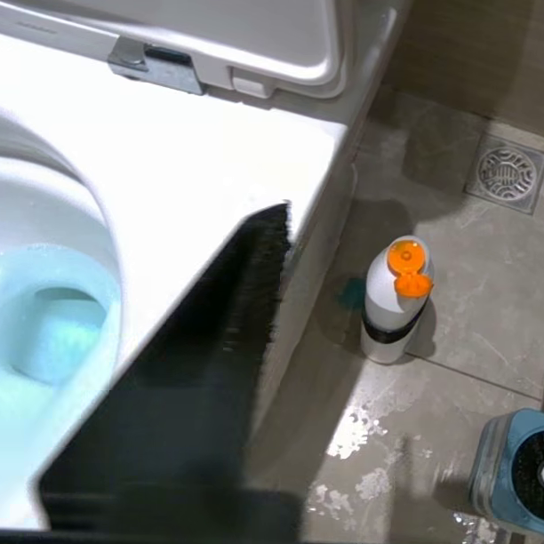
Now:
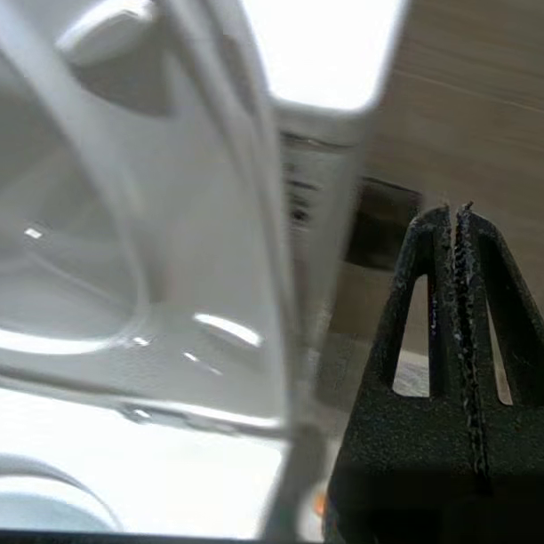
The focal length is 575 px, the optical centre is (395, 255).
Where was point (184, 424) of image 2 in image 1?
[193, 81]
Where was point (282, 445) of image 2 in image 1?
[336, 128]
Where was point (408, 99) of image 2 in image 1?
out of view
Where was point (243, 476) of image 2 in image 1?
[277, 162]
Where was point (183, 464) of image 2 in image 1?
[194, 139]
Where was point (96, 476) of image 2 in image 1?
[75, 141]
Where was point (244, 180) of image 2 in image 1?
out of view
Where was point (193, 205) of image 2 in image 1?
out of view
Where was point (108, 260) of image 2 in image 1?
out of view
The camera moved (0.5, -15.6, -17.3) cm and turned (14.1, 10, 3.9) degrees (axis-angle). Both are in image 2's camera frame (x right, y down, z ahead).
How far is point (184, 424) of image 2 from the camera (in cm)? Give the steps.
In image 1: (193, 81)
Lens distortion: small
Without the rotation = (193, 81) rotated by (-14.1, -10, -3.9) degrees = (75, 238)
Shift in y = 238 - 424 = -186 px
Pixels from centre = 238 - 255 = -17 px
Depth = (focal length · move down - pixels from centre · move ahead) / shift = (575 · (-15.6) - (-17) · (-17.3)) / (-186) = (-8970 - 294.1) / (-186) = -9264.1 / (-186) = 49.8 cm
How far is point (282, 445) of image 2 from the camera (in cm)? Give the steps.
In image 1: (336, 128)
Lens distortion: small
Without the rotation = (336, 128) rotated by (-14.1, -10, -3.9) degrees = (230, 278)
Shift in y = 278 - 445 = -167 px
Pixels from centre = 278 - 255 = 23 px
Depth = (focal length · move down - pixels from centre · move ahead) / shift = (575 · (-15.6) - 23 · (-17.3)) / (-167) = (-8970 - (-397.9)) / (-167) = -8572.1 / (-167) = 51.3 cm
